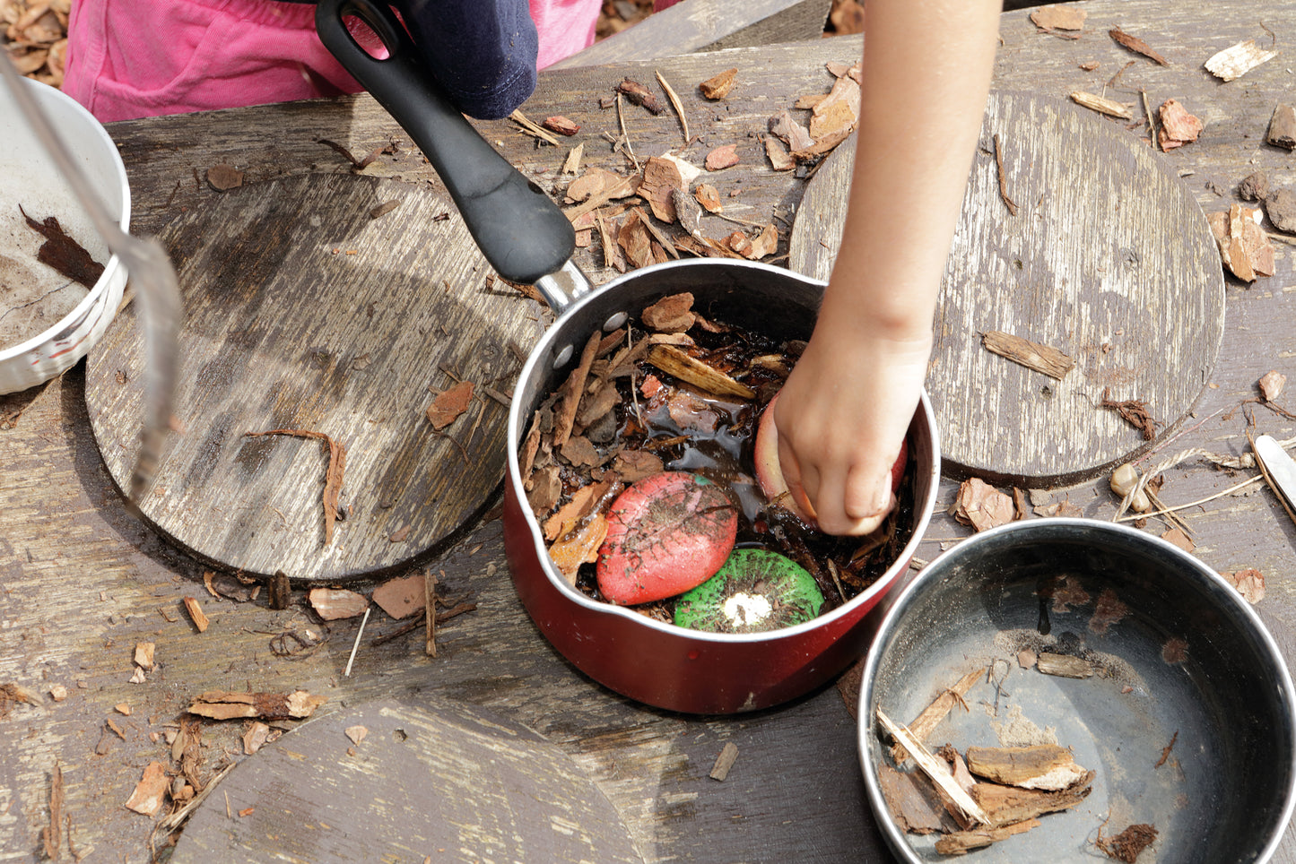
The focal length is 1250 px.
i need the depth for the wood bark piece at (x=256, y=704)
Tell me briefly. Close to 49.3 centimetres.
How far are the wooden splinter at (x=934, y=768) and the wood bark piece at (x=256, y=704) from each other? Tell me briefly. It comes to 26.5 centimetres.
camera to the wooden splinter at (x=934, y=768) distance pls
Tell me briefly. Depth: 48.1 centimetres.
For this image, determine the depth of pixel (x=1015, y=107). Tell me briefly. Somewhere near 61.4 centimetres.
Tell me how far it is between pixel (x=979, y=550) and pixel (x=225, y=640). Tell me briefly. Roughly 30.1 centimetres in a straight line.
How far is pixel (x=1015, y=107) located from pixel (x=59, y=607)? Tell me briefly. It comes to 49.0 centimetres.
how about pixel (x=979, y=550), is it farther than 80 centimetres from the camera No
